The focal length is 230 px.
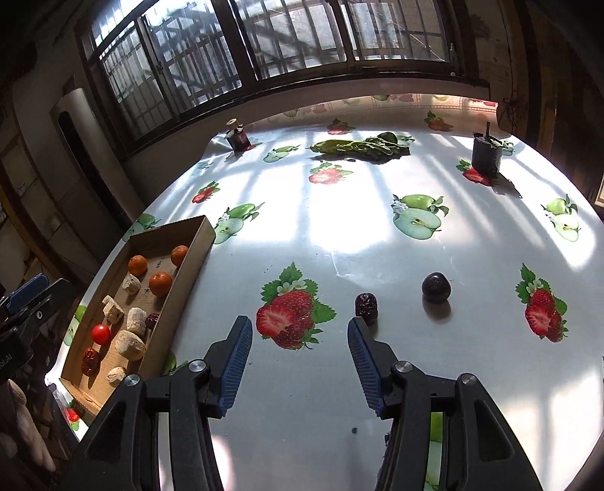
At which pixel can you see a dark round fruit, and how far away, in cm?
[435,286], 16.8 cm

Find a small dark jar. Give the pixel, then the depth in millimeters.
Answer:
[237,137], 582 millimeters

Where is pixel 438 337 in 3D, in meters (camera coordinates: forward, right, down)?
(0.155, 0.113, 0.062)

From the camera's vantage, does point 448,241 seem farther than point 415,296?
Yes

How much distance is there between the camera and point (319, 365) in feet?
0.556

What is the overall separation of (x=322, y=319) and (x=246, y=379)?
0.084 metres

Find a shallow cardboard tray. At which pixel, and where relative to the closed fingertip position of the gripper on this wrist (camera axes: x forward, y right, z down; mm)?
[196, 257], offset (147, -131, -41)

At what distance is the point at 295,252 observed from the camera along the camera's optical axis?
0.261 m

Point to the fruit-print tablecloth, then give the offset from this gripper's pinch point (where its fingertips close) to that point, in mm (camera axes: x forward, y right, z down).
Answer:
(339, 234), offset (132, 46, -66)

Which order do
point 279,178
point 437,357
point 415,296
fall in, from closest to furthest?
point 437,357
point 415,296
point 279,178

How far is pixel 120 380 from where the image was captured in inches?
6.76

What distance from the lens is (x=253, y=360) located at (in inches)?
7.33

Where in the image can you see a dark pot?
[486,152]

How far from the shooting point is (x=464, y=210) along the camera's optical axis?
237 mm

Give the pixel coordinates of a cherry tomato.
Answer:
(101, 334)

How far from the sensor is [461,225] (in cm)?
22.2

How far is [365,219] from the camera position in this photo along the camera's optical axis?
26.8 cm

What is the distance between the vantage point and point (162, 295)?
257 mm

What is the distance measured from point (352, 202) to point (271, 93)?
1.120 m

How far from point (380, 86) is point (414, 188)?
991 millimetres

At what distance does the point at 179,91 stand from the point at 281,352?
1.804 metres

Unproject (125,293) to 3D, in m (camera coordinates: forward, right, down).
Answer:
(0.302, -0.286, 0.054)

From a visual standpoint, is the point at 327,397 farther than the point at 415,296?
No
